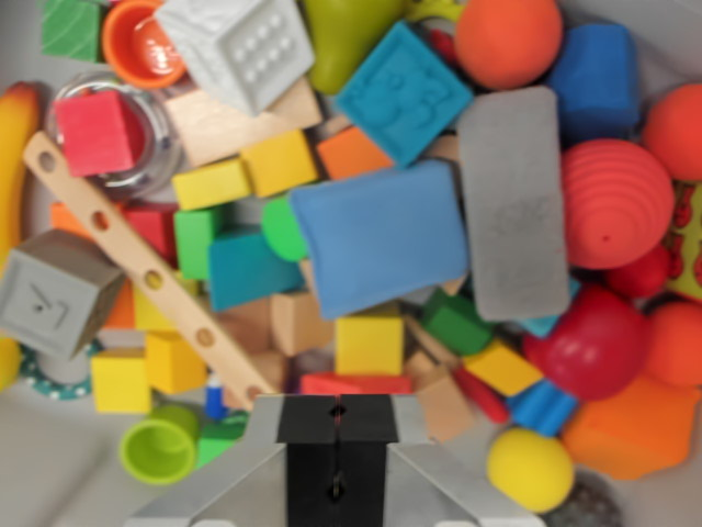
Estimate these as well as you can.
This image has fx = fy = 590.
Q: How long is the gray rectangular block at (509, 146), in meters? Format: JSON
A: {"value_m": 0.120}
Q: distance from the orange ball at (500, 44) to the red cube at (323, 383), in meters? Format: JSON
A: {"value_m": 0.217}
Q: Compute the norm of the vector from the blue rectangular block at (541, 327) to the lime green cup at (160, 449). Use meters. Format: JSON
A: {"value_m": 0.274}
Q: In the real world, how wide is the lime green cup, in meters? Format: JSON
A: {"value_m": 0.049}
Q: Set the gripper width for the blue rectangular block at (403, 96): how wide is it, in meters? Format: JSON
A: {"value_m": 0.051}
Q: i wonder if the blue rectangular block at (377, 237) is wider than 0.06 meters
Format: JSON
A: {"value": true}
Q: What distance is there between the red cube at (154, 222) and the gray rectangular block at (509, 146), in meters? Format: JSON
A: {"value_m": 0.211}
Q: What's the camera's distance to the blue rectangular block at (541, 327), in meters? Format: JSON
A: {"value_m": 0.348}
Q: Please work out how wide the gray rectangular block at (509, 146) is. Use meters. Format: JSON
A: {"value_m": 0.049}
